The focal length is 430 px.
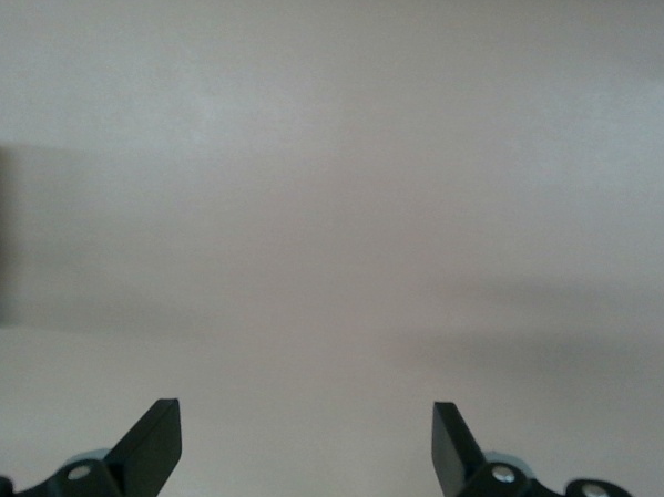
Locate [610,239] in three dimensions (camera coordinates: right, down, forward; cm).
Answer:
(33.9, -1.1, 51.2)

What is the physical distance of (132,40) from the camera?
1.738ft

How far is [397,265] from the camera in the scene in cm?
54.2

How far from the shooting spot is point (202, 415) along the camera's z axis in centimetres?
60.3

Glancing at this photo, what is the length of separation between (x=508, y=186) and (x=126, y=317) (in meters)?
0.528

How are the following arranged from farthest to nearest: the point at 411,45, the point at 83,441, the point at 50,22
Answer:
1. the point at 83,441
2. the point at 50,22
3. the point at 411,45

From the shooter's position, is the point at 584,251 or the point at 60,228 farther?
the point at 60,228

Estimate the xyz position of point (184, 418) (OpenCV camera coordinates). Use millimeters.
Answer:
(-210, 243, 607)

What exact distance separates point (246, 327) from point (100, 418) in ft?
0.878

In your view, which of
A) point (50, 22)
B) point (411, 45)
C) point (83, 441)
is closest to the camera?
point (411, 45)

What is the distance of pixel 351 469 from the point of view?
0.595m

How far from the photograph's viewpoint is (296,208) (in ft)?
1.782

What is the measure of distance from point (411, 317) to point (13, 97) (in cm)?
58.3

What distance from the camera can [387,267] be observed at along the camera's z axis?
544 millimetres

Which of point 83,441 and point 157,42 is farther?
point 83,441

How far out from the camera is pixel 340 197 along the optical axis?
1.758 ft

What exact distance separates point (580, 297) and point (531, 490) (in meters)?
0.503

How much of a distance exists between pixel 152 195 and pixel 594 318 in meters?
0.586

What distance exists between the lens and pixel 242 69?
522 mm

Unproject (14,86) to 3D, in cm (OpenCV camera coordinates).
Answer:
(-40.3, -20.6, 55.3)

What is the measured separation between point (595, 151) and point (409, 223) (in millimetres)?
233

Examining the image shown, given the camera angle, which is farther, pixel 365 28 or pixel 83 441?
pixel 83 441

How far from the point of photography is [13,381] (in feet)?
2.043
